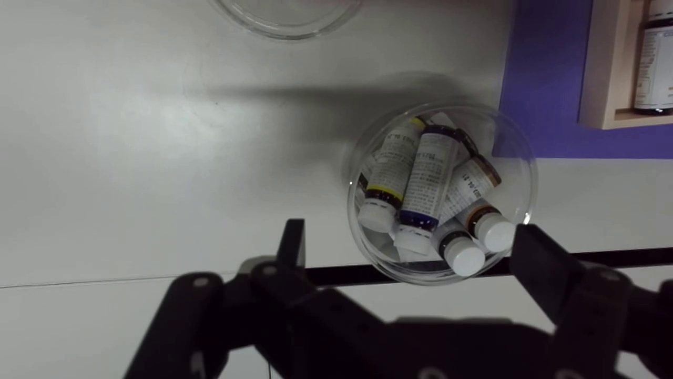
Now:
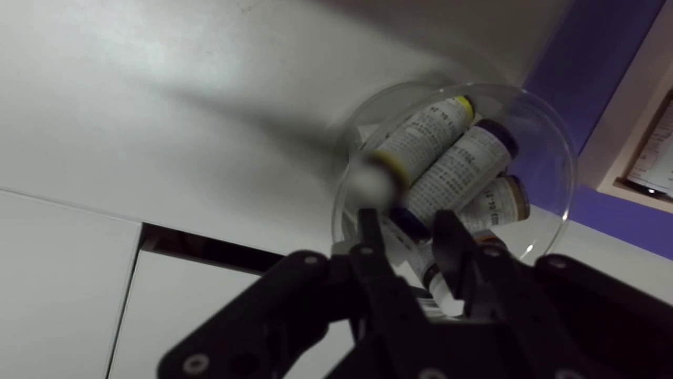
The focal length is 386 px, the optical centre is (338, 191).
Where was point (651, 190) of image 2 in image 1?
[659, 110]
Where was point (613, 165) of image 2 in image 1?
[608, 101]
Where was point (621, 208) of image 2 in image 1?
[644, 132]
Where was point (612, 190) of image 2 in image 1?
[617, 123]
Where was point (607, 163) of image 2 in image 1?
[602, 105]
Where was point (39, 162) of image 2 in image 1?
[187, 252]
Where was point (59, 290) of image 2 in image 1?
hidden
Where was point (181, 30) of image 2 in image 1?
[246, 135]
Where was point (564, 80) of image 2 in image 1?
[538, 53]
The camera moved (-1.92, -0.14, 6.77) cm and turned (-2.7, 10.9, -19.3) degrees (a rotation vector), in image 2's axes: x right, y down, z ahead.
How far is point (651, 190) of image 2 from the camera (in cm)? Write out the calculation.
Same point in image 1: (659, 110)
Lens distortion: small
Corrected for the turn = (659, 110) rotated by (2.7, -10.9, 19.3) degrees = (563, 189)
Parallax in x = 563 - 651 = -88 px
Pixels from centre = 563 - 338 = 225 px
Depth = (focal length * move right - pixels from centre * move ahead) / parallax = (386 * (-1.92) - 225 * 6.77) / (-88) = (-741.12 - 1523.25) / (-88) = -2264.37 / (-88) = 25.7 cm
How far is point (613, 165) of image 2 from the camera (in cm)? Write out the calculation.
Same point in image 1: (608, 101)
Lens distortion: small
Corrected for the turn = (608, 101) rotated by (2.7, -10.9, 19.3) degrees = (528, 166)
Parallax in x = 528 - 613 = -85 px
Pixels from centre = 528 - 338 = 190 px
Depth = (focal length * move right - pixels from centre * move ahead) / parallax = (386 * (-1.92) - 190 * 6.77) / (-85) = (-741.12 - 1286.3) / (-85) = -2027.42 / (-85) = 23.9 cm
